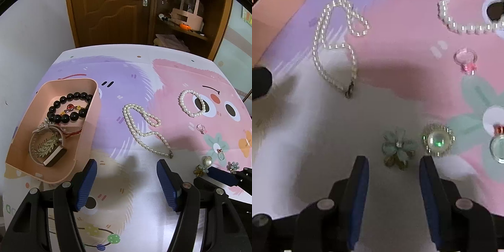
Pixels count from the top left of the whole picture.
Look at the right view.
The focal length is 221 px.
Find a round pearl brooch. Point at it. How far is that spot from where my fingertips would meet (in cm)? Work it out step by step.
Where the fingertips would meet: at (395, 165), depth ≈ 12.9 cm
Round pearl brooch: at (437, 140), depth ≈ 13.6 cm
Forward = object depth − fingertip depth = 13.6 − 12.9 = 0.7 cm
Right of the fingertips ≈ 2.7 cm
Down from the fingertips ≈ -1.4 cm
Total distance = √(forward² + right² + down²) = √(0.7² + 2.7² + (-1.4)²) = 3.1 cm
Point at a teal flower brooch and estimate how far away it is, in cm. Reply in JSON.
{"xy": [398, 146], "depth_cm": 13.8}
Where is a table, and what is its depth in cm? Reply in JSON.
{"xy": [378, 108], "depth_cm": 15.2}
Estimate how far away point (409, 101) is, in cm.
15.0
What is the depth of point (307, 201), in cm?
13.2
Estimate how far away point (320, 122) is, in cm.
15.5
